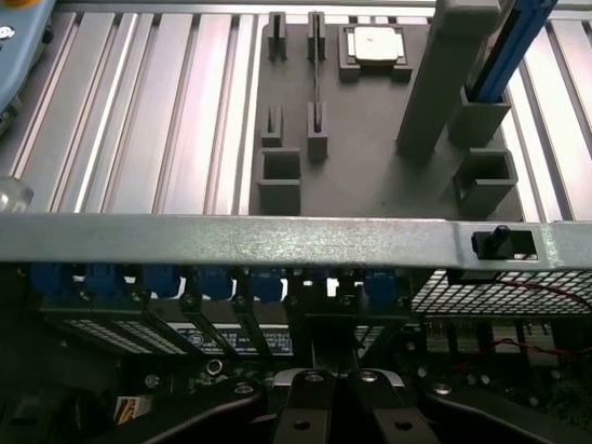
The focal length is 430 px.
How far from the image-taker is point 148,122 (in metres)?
0.37

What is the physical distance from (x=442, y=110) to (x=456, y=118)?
4.1cm

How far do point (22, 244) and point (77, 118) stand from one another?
276 mm

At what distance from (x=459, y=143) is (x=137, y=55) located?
1.011 ft

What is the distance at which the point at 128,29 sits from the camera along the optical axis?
42.2 cm

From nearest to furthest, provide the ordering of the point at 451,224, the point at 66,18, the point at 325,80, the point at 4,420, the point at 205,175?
the point at 451,224 → the point at 4,420 → the point at 205,175 → the point at 325,80 → the point at 66,18

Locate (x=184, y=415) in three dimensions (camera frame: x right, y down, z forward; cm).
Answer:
(-2.4, 4.2, 9.3)

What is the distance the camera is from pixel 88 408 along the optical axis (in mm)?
202

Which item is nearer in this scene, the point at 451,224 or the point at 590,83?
the point at 451,224

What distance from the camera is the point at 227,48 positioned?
0.41 meters

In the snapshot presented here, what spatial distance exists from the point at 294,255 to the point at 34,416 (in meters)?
0.14

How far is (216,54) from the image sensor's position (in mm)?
406

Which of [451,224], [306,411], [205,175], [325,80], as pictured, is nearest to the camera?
[306,411]

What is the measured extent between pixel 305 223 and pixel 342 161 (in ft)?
0.71

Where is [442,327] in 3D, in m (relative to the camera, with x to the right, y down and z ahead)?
(0.087, 0.063, 0.249)

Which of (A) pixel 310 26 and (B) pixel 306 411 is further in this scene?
(A) pixel 310 26

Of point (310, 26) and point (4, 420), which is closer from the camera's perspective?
point (4, 420)

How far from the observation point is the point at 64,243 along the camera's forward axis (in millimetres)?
133

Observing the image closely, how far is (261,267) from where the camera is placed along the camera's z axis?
13.2 cm

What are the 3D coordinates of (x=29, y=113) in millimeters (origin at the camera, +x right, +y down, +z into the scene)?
(-230, -93, 371)

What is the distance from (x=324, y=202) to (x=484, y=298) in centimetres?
14.9

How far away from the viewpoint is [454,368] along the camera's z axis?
249 millimetres

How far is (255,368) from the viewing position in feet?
0.85
